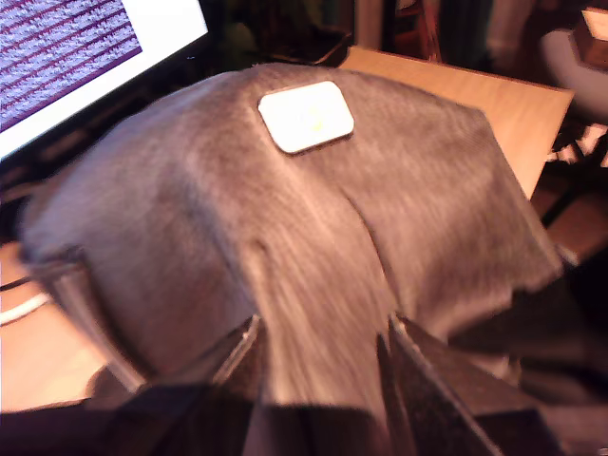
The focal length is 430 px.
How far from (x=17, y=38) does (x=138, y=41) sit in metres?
0.139

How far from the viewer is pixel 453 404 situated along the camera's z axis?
85 mm

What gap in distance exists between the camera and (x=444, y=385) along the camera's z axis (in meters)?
0.089

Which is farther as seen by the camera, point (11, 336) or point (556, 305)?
point (11, 336)

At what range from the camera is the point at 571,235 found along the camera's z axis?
53.18 inches

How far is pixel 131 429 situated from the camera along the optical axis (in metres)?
0.061

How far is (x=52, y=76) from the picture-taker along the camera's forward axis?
46.6cm

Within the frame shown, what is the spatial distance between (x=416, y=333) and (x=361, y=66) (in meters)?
0.727

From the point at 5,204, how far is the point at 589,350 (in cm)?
66.2

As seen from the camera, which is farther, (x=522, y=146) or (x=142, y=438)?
(x=522, y=146)

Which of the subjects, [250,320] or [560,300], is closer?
[250,320]

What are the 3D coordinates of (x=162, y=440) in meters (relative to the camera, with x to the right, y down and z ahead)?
(-0.024, 0.033, 0.070)

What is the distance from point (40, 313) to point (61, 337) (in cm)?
4.8

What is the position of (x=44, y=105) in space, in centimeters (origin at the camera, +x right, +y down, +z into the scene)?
(-29.0, -13.9, 47.0)

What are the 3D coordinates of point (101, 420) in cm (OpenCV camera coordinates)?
(-2.8, 2.5, 5.9)

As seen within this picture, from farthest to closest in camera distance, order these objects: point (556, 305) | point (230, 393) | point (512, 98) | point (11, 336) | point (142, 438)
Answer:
point (512, 98) → point (11, 336) → point (556, 305) → point (230, 393) → point (142, 438)

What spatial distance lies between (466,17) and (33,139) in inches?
63.23

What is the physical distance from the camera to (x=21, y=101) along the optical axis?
449 mm

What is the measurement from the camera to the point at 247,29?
696mm

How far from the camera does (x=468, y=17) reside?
1.615 meters

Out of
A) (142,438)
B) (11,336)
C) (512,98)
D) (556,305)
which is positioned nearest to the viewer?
(142,438)

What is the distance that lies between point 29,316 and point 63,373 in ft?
0.306

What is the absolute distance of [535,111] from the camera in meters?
0.622
